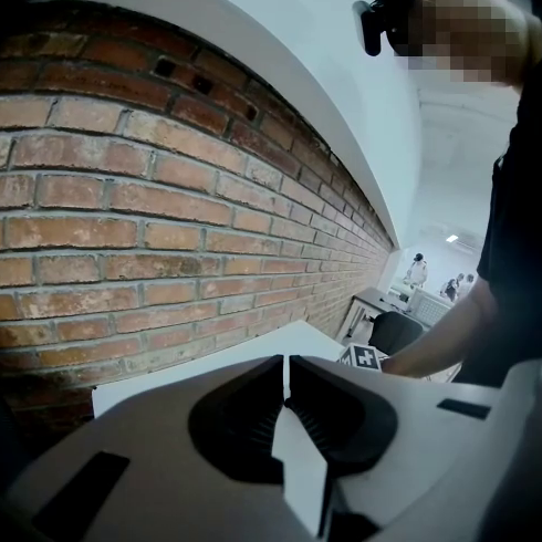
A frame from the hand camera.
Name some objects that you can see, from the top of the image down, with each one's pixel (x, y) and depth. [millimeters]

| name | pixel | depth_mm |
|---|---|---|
| grey desk | [373, 302] | 1422 |
| black chair | [393, 331] | 1168 |

